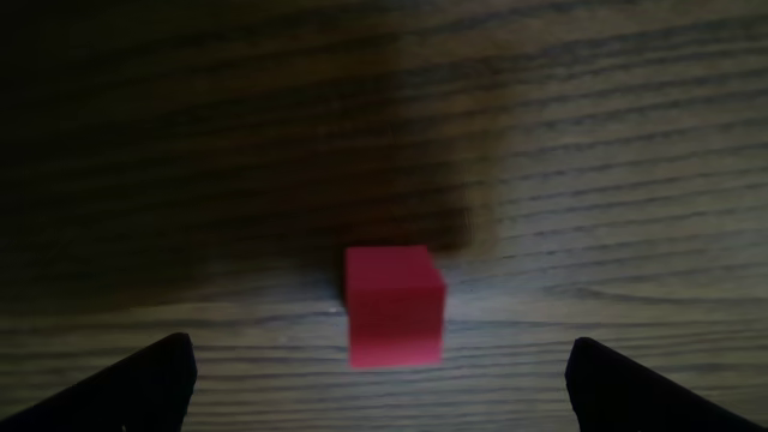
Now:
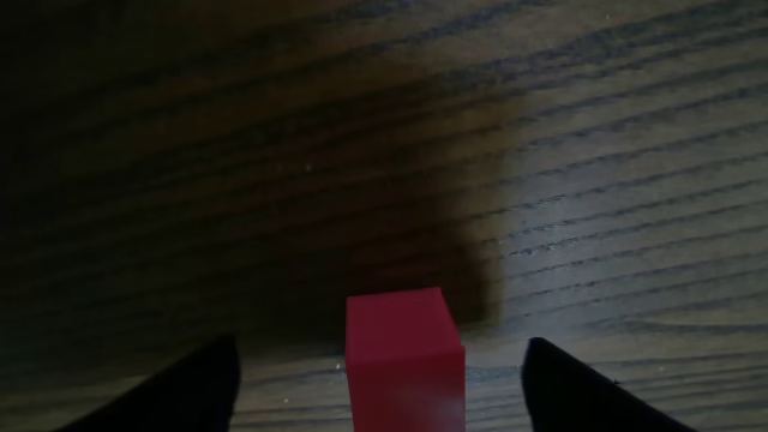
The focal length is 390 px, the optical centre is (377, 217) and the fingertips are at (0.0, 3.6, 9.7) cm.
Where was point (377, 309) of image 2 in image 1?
[372, 255]
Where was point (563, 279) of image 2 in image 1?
[527, 246]
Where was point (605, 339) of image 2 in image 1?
[559, 302]
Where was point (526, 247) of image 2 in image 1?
[499, 216]
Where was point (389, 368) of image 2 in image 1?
[383, 295]
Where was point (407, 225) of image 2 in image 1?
[402, 187]
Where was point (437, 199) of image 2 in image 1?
[428, 167]
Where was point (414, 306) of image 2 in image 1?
[404, 255]
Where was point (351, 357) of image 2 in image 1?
[350, 287]
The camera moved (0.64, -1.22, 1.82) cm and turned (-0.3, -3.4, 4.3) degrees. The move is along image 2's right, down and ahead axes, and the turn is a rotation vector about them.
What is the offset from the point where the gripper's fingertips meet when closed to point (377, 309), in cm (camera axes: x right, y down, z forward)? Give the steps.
In image 1: (372, 255)
Lens distortion: small
Without the rotation = (372, 255) rotated by (0.3, 3.4, -4.3) degrees = (398, 252)
Disparity in y = 252 - 309 = -57 px
Pixels from centre = 252 - 217 = 35 px
Depth = (focal length * move down - pixels from centre * move ahead) / disparity = (390 * (-1.22) - 35 * 1.82) / (-57) = (-475.8 - 63.7) / (-57) = -539.5 / (-57) = 9.5 cm
Right of the camera = (x - centre x) * depth / focal length = (377 - 377) * 9.5 / 390 = 0.0 cm
Down from the camera = (y - centre y) * depth / focal length = (309 - 217) * 9.5 / 390 = 2.2 cm
From the fingertips = (right, down, depth) - fingertips = (0.0, 2.2, 9.5) - (0.0, 3.6, 9.7) = (0.0, -1.4, -0.2) cm
Between the fingers? maybe
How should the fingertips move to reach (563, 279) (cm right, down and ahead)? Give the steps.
In image 1: (527, 246)
Lens distortion: small
Without the rotation = (527, 246) rotated by (0.3, 3.4, -4.3) degrees = (556, 232)
Disparity in y = 232 - 279 = -47 px
Pixels from centre = 232 - 217 = 15 px
Depth = (focal length * move down - pixels from centre * move ahead) / disparity = (390 * (-1.22) - 15 * 1.82) / (-47) = (-475.8 - 27.3) / (-47) = -503.1 / (-47) = 10.7 cm
Right of the camera = (x - centre x) * depth / focal length = (563 - 377) * 10.7 / 390 = 5.1 cm
Down from the camera = (y - centre y) * depth / focal length = (279 - 217) * 10.7 / 390 = 1.7 cm
From the fingertips = (right, down, depth) - fingertips = (5.1, 1.7, 10.7) - (0.0, 3.6, 9.7) = (5.1, -1.9, 1.0) cm
Between the fingers? no
